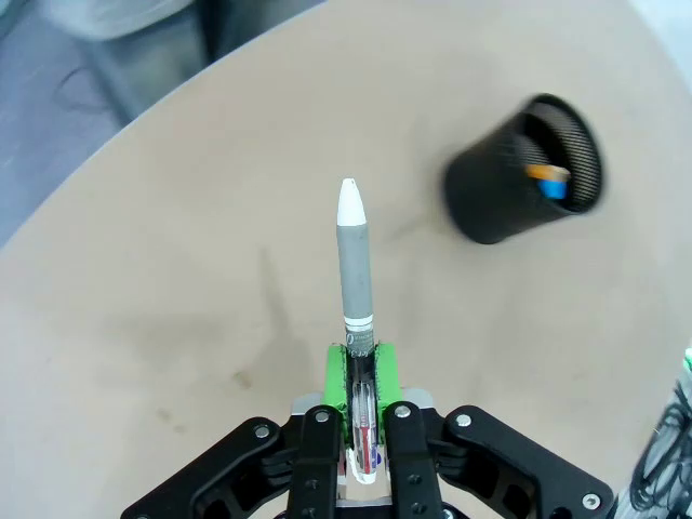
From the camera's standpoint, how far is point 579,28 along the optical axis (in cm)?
37.9

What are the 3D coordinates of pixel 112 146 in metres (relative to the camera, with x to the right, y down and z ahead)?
(-0.163, -0.083, 0.233)

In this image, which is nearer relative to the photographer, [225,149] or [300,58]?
[225,149]

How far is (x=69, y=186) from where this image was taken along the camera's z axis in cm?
22.1

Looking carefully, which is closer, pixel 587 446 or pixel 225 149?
pixel 225 149

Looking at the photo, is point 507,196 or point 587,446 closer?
point 507,196

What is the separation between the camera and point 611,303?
0.326 m

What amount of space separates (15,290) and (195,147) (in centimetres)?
16.6

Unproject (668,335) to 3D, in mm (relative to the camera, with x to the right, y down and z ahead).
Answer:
(391, 86, 353)

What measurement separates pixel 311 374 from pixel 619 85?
1.651ft

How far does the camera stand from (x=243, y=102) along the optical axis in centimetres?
26.0

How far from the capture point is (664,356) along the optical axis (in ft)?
1.137

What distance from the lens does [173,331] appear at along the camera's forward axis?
23.1 cm

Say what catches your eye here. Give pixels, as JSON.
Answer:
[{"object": "silver-white pen", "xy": [356, 265]}]

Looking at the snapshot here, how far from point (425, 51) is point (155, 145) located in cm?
23.7

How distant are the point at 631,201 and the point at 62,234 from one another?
0.537 metres

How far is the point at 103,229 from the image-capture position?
22.6 cm

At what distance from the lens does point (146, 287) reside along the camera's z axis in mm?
230
